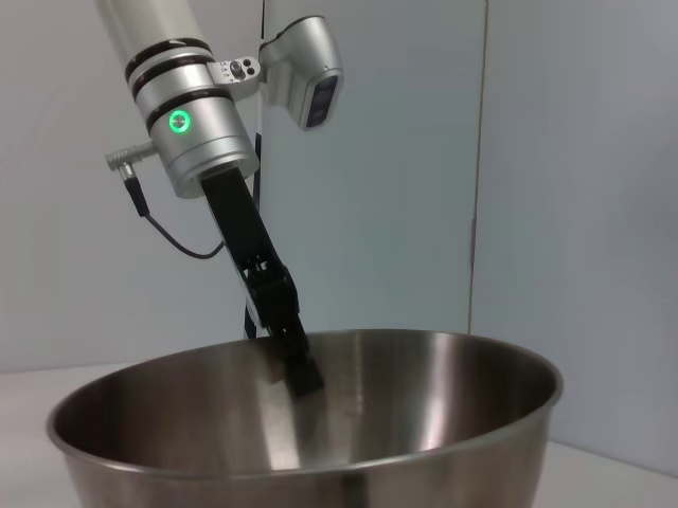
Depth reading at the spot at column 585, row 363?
It's about 22.8 inches away.
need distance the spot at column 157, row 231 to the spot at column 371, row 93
13.6 inches or so.
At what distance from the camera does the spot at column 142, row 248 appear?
Its depth is about 34.1 inches.
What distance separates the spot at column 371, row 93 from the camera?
30.7 inches.
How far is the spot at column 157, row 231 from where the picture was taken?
Approximately 34.5 inches.
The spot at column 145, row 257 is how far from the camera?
Around 34.3 inches.
